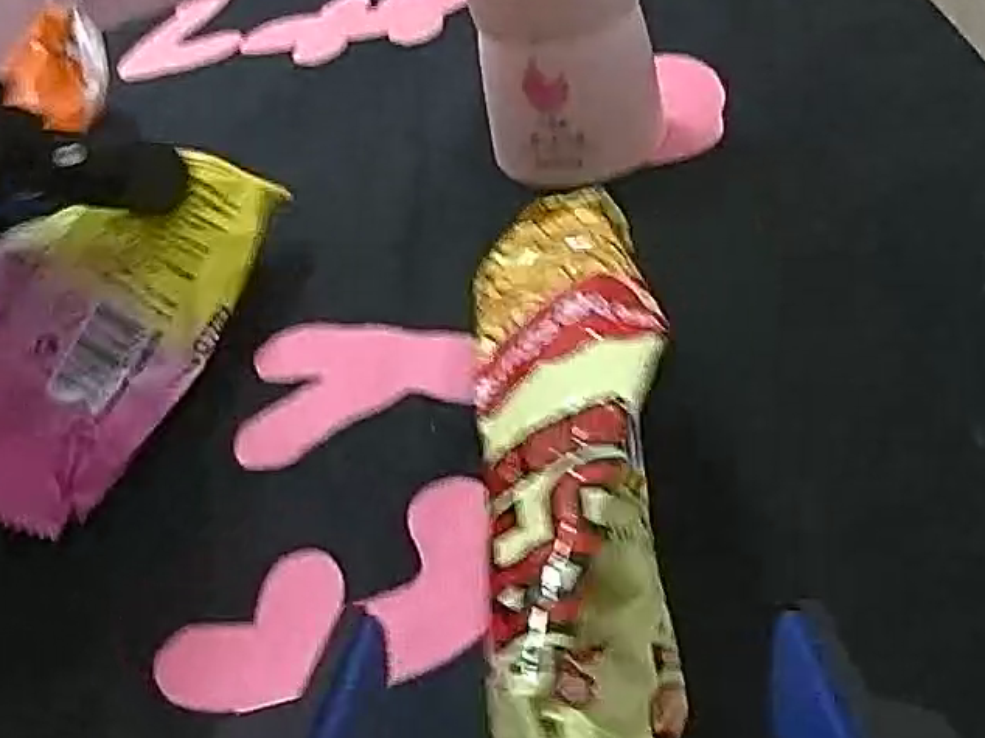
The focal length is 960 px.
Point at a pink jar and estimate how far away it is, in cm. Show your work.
Location: (572, 100)
Endpoints: (480, 67), (649, 39)
Size in pixels = √((649 - 480)² + (67 - 39)²) = 171 px
Physical size ≈ 4.8 cm
Distance from the camera = focal length × physical size / size in pixels = 960 × 4.8 / 171 = 26.9 cm
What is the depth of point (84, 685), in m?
0.173
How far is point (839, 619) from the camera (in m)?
0.160
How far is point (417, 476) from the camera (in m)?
0.200
